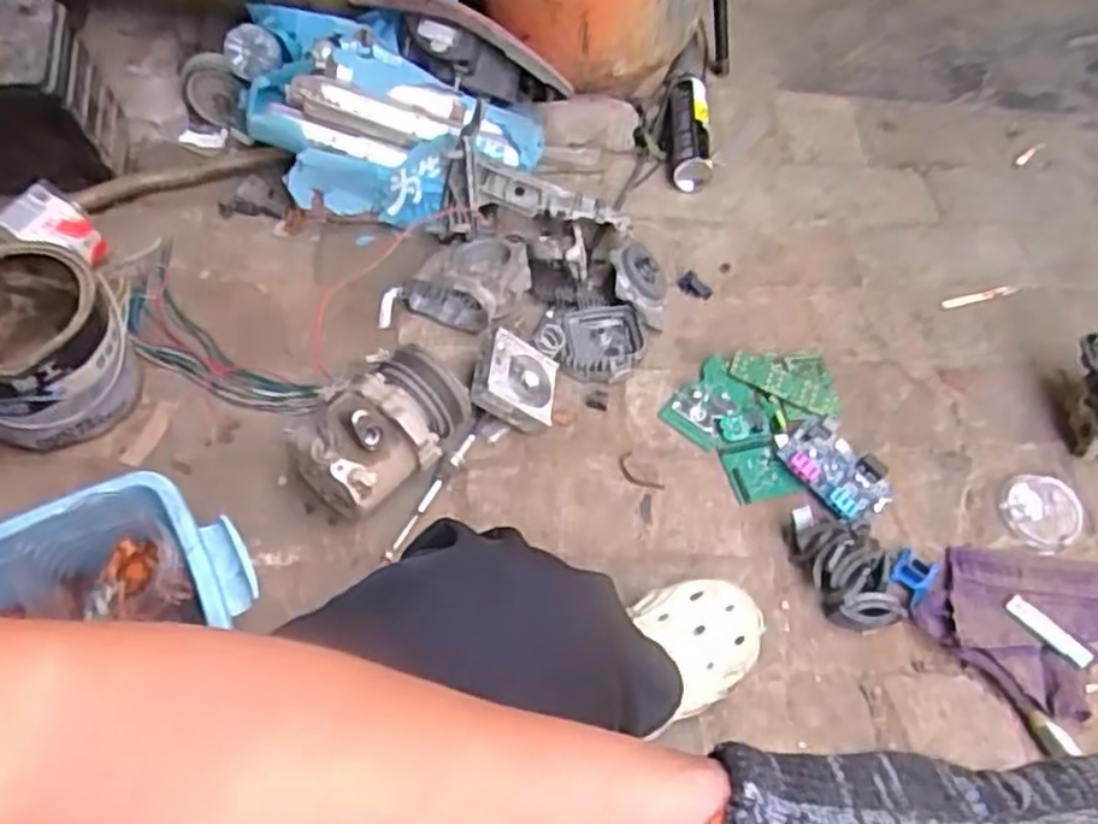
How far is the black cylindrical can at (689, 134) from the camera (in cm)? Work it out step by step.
Edges: (684, 77), (692, 192)
True span ≈ 15.5 cm
Span in the image = √((692 − 684)² + (192 − 77)²) = 115 px
Focal length ≈ 830 px
Distance from the camera = focal length × true span / span in the image = 830 × 15.5 / 115 = 111.9 cm
